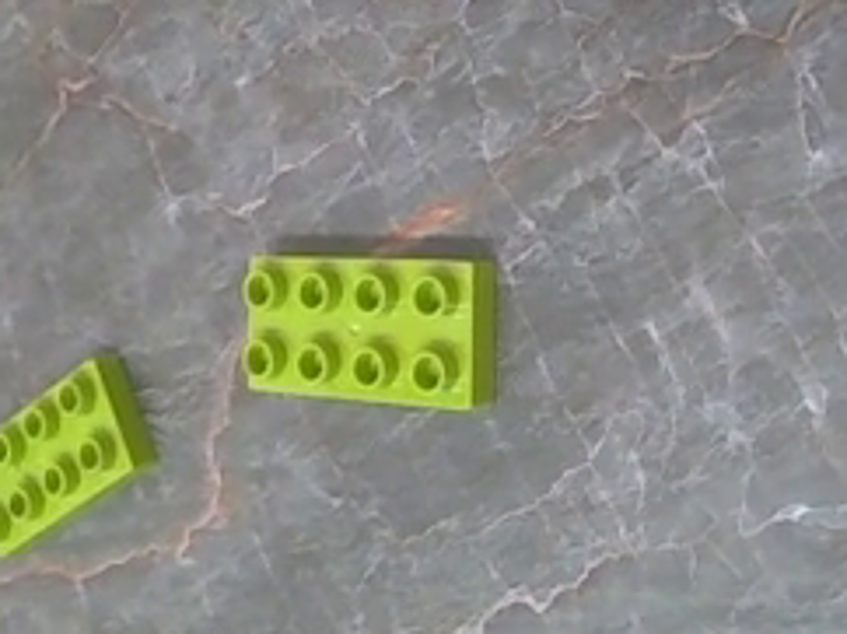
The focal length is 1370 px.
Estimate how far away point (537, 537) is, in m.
0.29
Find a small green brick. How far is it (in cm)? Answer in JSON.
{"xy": [71, 446], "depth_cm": 35.7}
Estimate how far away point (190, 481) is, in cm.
34.7
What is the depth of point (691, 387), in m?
0.27
